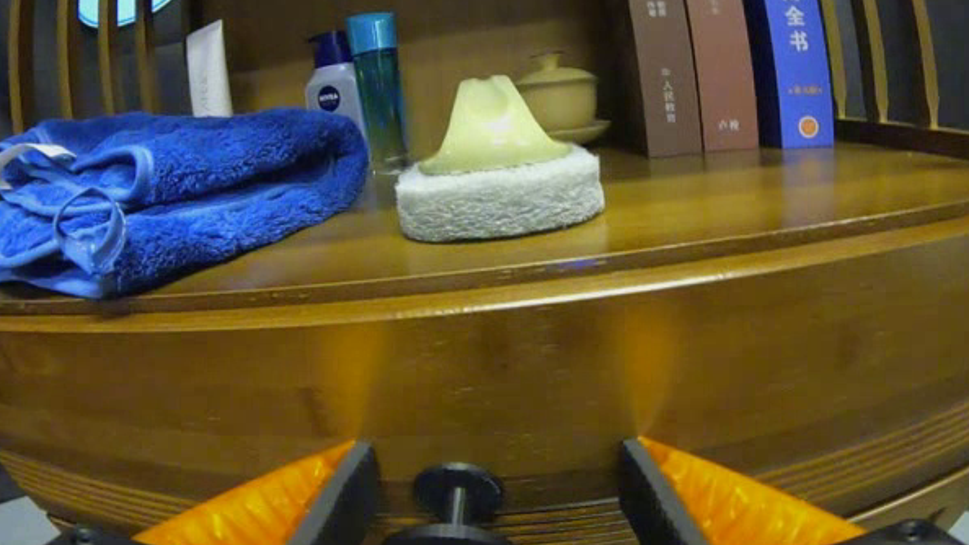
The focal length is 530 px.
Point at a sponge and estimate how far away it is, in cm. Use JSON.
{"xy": [498, 185], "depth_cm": 17.1}
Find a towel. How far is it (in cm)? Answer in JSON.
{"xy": [160, 198], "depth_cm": 16.2}
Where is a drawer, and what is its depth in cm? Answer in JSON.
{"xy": [513, 394], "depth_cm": 13.0}
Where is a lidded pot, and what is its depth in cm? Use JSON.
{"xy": [563, 95], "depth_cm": 36.9}
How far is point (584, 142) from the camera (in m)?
0.41
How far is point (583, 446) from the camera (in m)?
0.13
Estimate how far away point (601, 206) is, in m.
0.19
